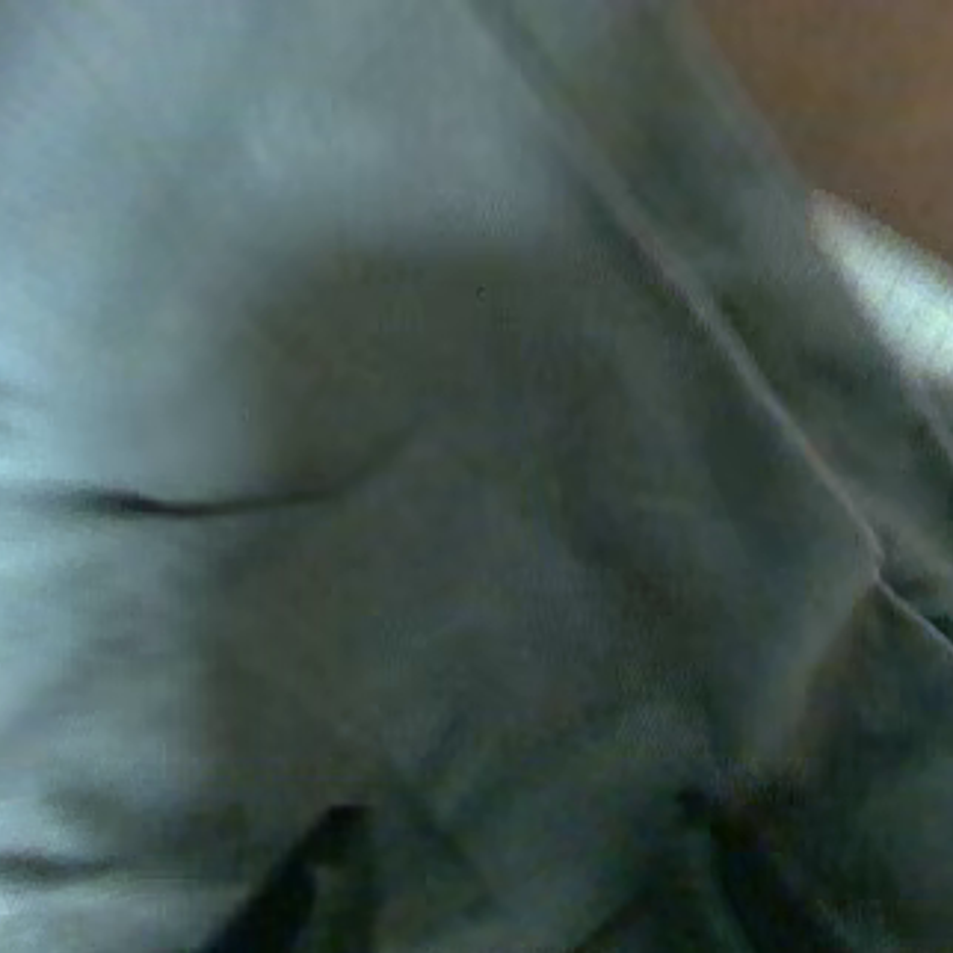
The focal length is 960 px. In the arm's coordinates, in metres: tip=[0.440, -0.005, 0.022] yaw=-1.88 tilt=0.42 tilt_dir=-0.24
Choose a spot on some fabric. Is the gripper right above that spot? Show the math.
Fabric: at (273, 442)
Spot straight below the gripper: (518, 807)
Error right in the picture ≈ -0.031 m
Error up in the picture ≈ 0.046 m
Picture right, in the arm's axes = (cos(yaw), sin(yaw)) = (cos(-1.88), sin(-1.88)) = (-0.304, -0.953)
Picture up, in the arm's axes = (-sin(yaw), cos(yaw)) = (0.953, -0.304)
Move = error right × picture right + error up × picture up = -0.031 × (-0.304, -0.953) + 0.046 × (0.953, -0.304) = (0.053, 0.016) m
Target = tip + move = (0.440, -0.005) + (0.053, 0.016) = (0.493, 0.011) m
Length of the move = √(0.053² + 0.016²) = 0.055 m
Lined up (within 0.02 m)? 0.055 ≥ 0.02, so no
